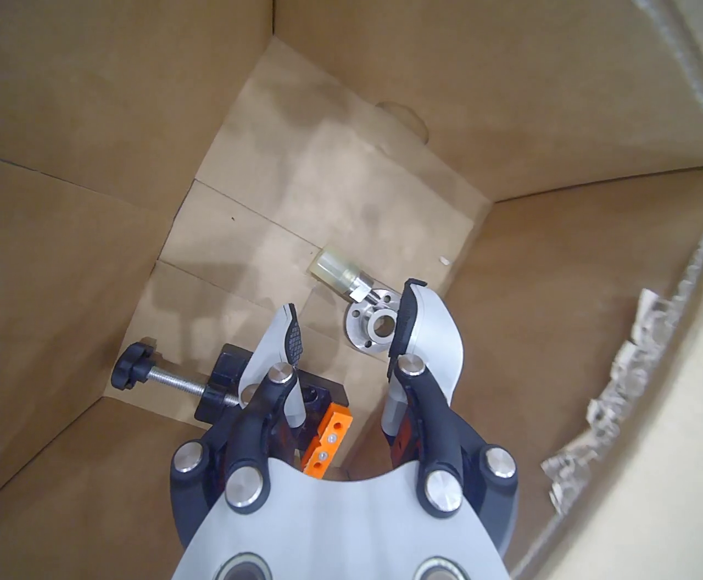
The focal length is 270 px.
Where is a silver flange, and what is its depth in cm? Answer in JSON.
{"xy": [369, 321], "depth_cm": 22.4}
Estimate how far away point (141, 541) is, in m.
0.127
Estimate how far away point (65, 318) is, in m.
0.117
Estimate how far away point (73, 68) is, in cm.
6.1
